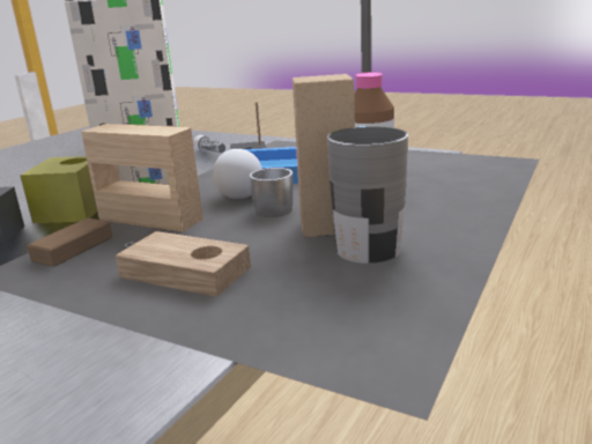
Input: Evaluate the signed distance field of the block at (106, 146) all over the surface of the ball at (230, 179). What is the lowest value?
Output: 4.2 cm.
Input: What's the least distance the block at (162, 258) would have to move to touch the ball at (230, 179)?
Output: 12.4 cm.
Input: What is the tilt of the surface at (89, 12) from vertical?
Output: 0°.
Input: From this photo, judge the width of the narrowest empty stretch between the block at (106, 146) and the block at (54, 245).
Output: 3.2 cm.
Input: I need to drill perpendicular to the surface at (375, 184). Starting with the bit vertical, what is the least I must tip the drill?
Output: 88°.
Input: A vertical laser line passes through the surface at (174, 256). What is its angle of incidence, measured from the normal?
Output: 0°.
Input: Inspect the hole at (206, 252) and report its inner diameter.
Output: 2.6 cm.
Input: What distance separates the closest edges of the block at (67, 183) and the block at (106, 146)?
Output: 1.4 cm.
